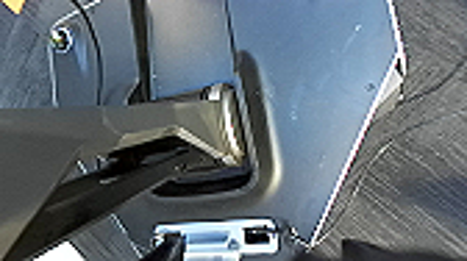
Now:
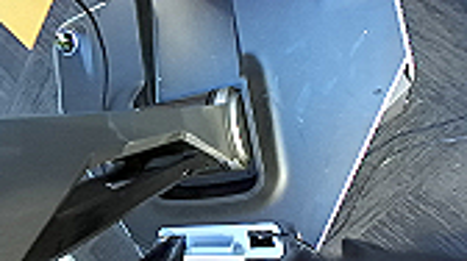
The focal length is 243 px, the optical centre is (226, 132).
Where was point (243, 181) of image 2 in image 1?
[237, 178]
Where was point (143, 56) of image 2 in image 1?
[137, 54]
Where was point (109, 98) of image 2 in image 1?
[104, 96]
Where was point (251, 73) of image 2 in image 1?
[245, 71]
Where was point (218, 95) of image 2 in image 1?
[212, 91]
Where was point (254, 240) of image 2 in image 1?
[248, 235]
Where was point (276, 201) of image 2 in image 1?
[271, 197]
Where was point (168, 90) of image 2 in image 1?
[162, 87]
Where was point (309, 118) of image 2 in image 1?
[303, 113]
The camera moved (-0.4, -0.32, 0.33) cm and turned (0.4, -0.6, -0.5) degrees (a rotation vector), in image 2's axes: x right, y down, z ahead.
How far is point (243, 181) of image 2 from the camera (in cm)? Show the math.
In image 1: (237, 178)
Lens distortion: small
Without the rotation = (237, 178) rotated by (-0.4, 0.6, 0.5) degrees = (239, 180)
Disparity in x = 239 − 243 = -4 px, too small to triangulate
Depth by eye ≈ 42.2 cm
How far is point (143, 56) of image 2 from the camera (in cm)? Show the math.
In image 1: (137, 54)
Lens distortion: small
Without the rotation = (137, 54) rotated by (-0.4, 0.6, 0.5) degrees = (141, 55)
Disparity in x = 141 − 143 = -2 px, too small to triangulate
Depth by eye ≈ 47.9 cm
